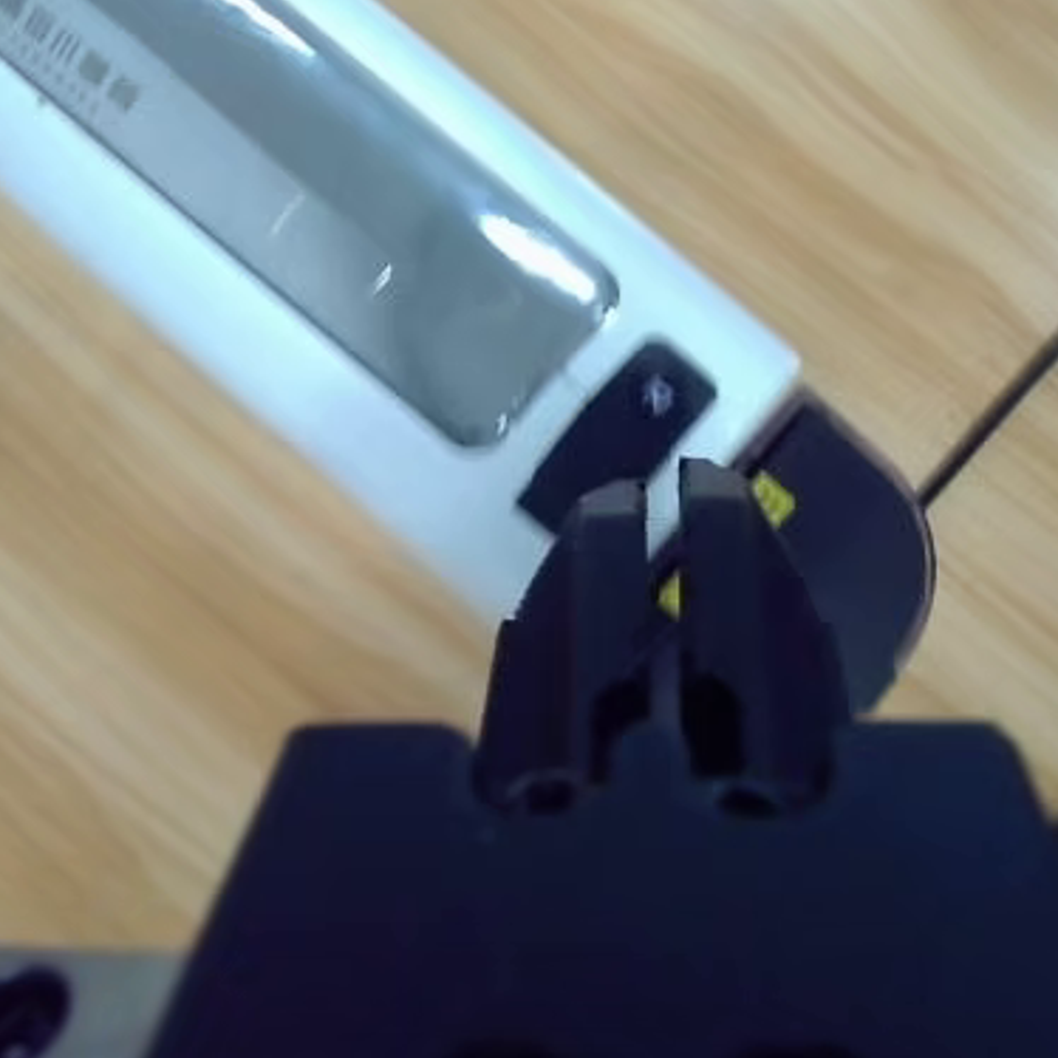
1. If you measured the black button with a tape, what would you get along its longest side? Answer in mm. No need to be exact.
Best guess, 46 mm.
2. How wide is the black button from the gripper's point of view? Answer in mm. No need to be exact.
Around 19 mm, I'd say.
